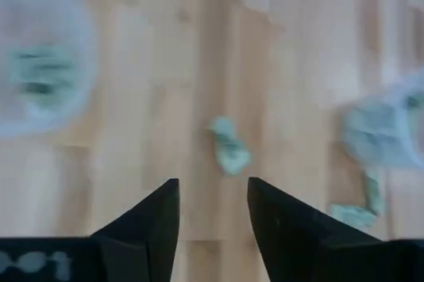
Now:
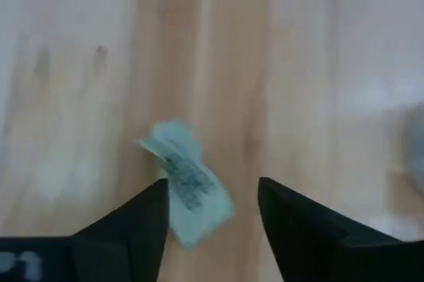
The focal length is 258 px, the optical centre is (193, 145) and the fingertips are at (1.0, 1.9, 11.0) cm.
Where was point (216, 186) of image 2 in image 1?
[243, 148]
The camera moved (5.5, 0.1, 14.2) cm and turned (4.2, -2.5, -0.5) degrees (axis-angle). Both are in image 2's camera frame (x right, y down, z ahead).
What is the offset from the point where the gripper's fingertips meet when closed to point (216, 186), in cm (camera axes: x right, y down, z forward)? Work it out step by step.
Same point in image 1: (243, 148)
Lens distortion: small
Without the rotation = (243, 148) rotated by (-4.2, 2.5, 0.5) degrees = (255, 168)
Parallax in x = 255 − 216 = 39 px
Pixels from centre = 255 − 193 = 62 px
Depth = (focal length × move right − pixels from centre × move ahead) / parallax = (258 × 5.5 − 62 × 14.2) / 39 = (1419 − 880.4) / 39 = 538.6 / 39 = 13.8 cm
Right of the camera = (x − centre x) × depth / focal length = (216 − 193) × 13.8 / 258 = 1.2 cm
Down from the camera = (y − centre y) × depth / focal length = (186 − 145) × 13.8 / 258 = 2.2 cm
From the fingertips = (right, down, depth) − fingertips = (1.2, 2.2, 13.8) − (1.0, 1.9, 11.0) = (0.2, 0.3, 2.8) cm
If I closed now, would that point be between the fingertips? no
